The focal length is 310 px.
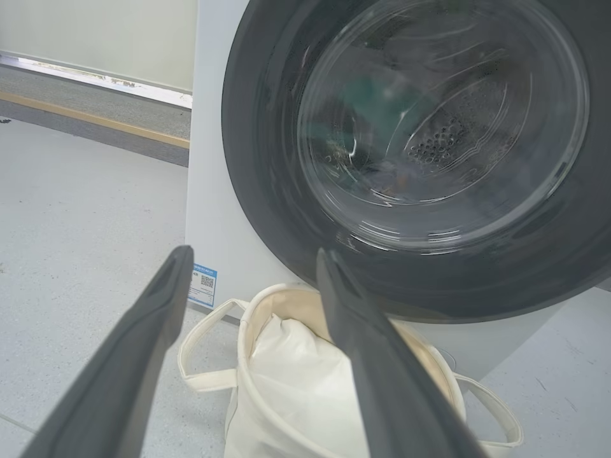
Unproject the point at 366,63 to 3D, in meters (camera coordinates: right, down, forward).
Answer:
(0.071, -0.195, 0.373)

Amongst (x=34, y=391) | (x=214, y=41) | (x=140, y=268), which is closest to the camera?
(x=214, y=41)

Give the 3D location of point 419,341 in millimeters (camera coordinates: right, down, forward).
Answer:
(166, 167, 493)

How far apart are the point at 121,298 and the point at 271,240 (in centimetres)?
43.5

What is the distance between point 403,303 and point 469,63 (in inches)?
12.33

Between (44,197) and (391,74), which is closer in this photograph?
(391,74)

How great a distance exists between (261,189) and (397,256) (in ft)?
0.70

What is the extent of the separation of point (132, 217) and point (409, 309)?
0.81 metres

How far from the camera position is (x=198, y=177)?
46.3 cm

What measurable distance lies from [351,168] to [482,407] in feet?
1.90

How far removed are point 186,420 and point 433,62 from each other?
636 millimetres

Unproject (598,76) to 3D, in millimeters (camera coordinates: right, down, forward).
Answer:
(278, -145, 315)

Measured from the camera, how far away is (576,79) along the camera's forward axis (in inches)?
13.13

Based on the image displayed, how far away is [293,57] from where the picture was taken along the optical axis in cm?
35.1

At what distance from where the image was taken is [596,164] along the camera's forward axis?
34.8 cm

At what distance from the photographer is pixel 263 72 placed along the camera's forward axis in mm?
351

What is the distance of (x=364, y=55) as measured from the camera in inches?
14.44

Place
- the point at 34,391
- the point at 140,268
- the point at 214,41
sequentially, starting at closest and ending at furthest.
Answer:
the point at 214,41 < the point at 34,391 < the point at 140,268

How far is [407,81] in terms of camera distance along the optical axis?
0.38m

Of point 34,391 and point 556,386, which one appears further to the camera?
point 556,386

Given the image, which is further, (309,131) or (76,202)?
(76,202)

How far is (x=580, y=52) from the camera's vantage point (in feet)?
1.04

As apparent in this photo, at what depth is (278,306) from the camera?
553 millimetres
